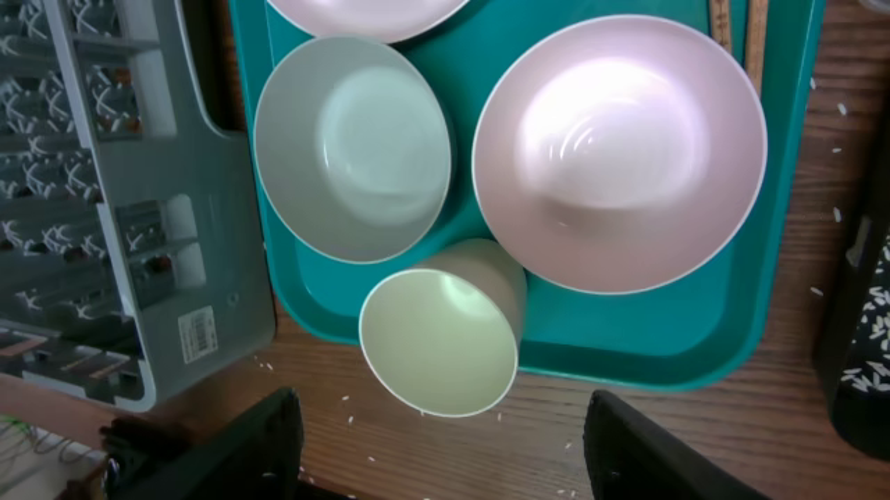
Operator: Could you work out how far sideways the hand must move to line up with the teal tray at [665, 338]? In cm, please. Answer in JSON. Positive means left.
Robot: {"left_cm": -12.5}
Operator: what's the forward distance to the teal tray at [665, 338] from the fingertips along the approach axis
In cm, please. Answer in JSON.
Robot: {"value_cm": 13.8}
